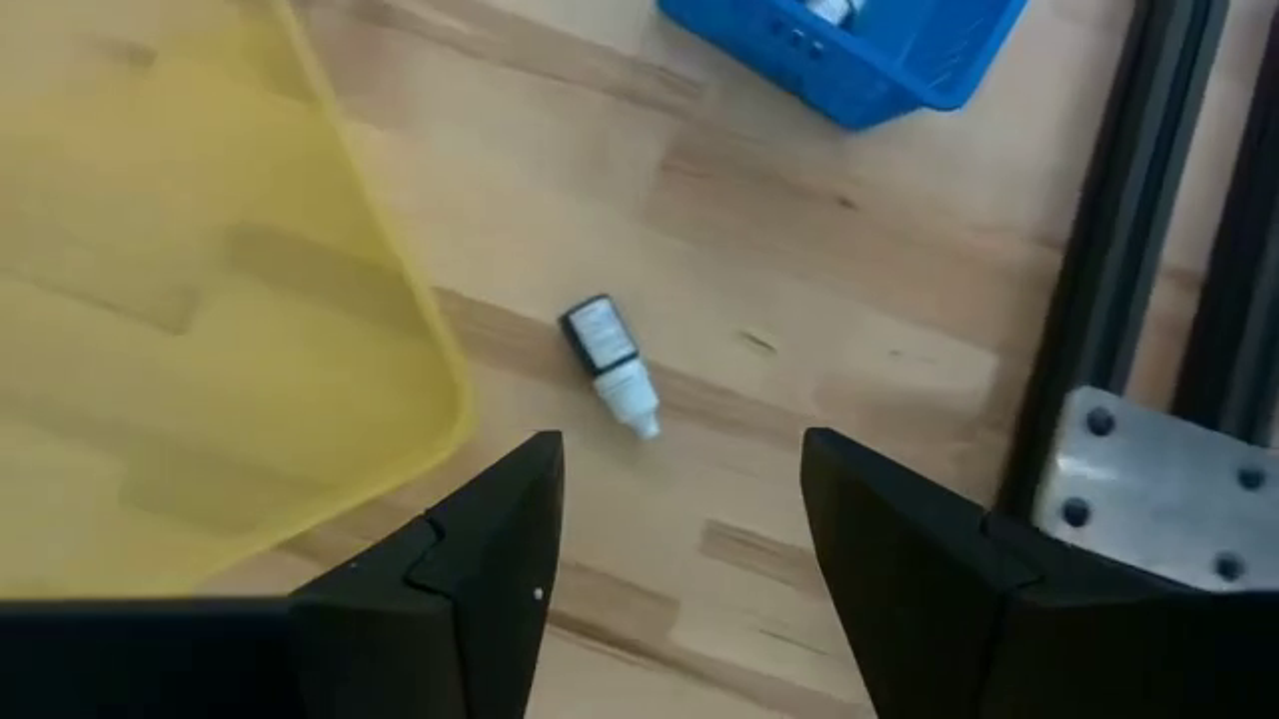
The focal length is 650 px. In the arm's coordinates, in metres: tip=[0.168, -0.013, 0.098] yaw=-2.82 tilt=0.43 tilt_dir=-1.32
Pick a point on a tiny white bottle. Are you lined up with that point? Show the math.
Tiny white bottle: pixel (606, 364)
Where the gripper would land: (655, 439)
Error right in the picture: about -0.016 m
Error up in the picture: about 0.024 m
Picture right, in the arm's axes = (cos(yaw), sin(yaw)) = (cos(-2.82), sin(-2.82)) = (-0.949, -0.316)
Picture up, in the arm's axes = (-sin(yaw), cos(yaw)) = (0.316, -0.949)
Move = error right * picture right + error up * picture up = -0.016 * (-0.949, -0.316) + 0.024 * (0.316, -0.949) = (0.023, -0.018) m
Target = tip + move = (0.168, -0.013) + (0.023, -0.018) = (0.191, -0.031) m
Length of the move = sqrt(0.023^2 + (-0.018)^2) = 0.029 m
Lined up (within 0.02 m)? 0.029 >= 0.02, so no
